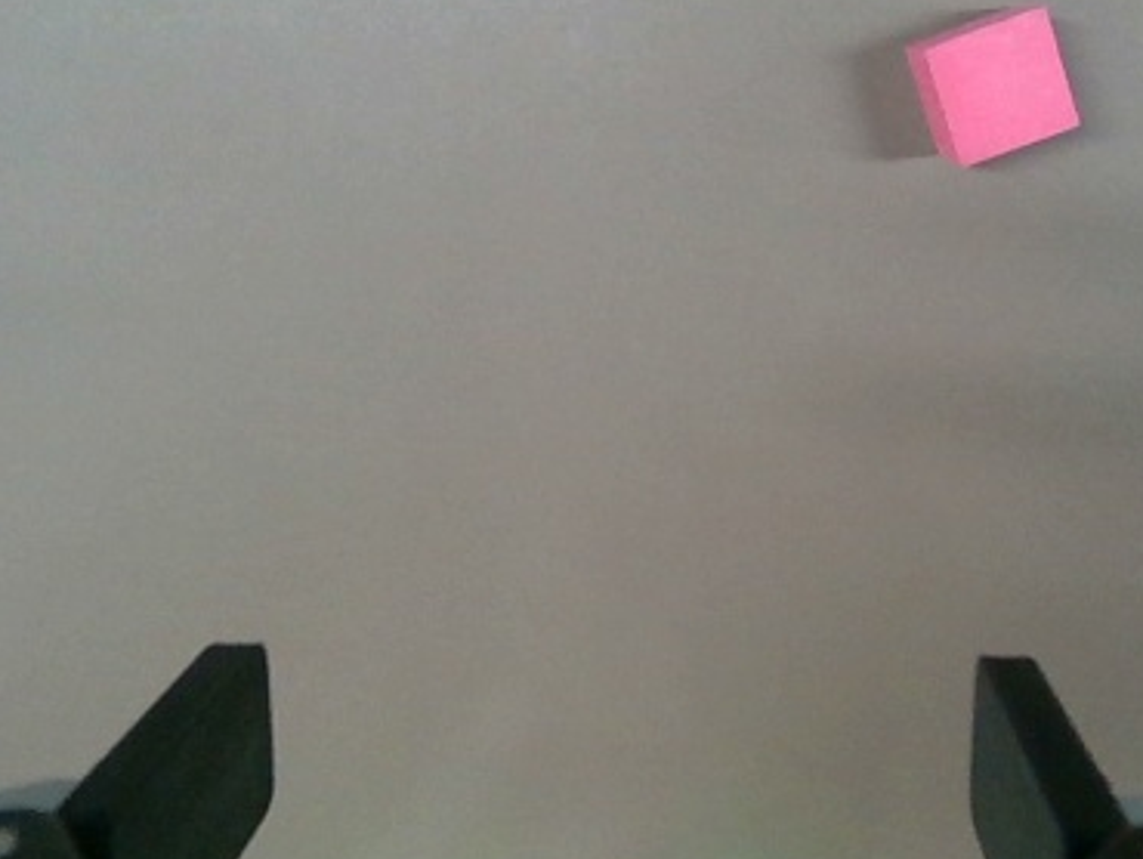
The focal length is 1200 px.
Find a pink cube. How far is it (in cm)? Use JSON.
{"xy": [993, 88], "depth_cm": 56.0}
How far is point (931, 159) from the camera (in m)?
0.625
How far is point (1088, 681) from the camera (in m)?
0.683
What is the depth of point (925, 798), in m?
0.701
